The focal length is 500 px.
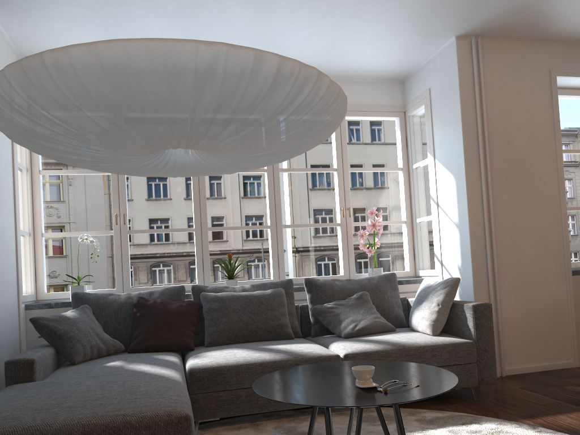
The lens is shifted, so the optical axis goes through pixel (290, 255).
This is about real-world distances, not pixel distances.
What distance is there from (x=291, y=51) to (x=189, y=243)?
184 ft

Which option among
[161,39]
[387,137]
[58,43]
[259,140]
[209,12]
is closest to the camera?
[161,39]

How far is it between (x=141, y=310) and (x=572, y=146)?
5928 cm

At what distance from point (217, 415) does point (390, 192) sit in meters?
52.4

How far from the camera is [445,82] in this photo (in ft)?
14.1

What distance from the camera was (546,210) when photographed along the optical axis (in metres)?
4.24

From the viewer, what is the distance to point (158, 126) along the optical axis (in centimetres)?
173

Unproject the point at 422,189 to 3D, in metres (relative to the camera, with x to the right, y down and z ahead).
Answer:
(7.99, -3.97, 30.24)

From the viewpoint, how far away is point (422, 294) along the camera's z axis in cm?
377

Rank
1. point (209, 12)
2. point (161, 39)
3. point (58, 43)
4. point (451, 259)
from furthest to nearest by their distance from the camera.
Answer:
point (451, 259)
point (58, 43)
point (209, 12)
point (161, 39)

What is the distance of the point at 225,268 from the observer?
4.40 metres

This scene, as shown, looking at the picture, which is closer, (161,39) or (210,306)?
(161,39)

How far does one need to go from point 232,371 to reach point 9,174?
7.23 feet

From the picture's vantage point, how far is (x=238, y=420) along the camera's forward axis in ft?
10.5

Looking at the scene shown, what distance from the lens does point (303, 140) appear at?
214cm

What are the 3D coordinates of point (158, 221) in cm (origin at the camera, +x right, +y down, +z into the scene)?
(-1549, -402, 5919)

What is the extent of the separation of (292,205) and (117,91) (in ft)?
178

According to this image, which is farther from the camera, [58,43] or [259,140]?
[58,43]

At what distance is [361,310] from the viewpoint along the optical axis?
152 inches

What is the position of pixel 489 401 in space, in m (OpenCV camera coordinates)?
(1.32, 0.98, 3.33)

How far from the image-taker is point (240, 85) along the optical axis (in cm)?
161

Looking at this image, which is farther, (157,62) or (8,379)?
(8,379)

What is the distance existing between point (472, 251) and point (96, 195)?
5949cm
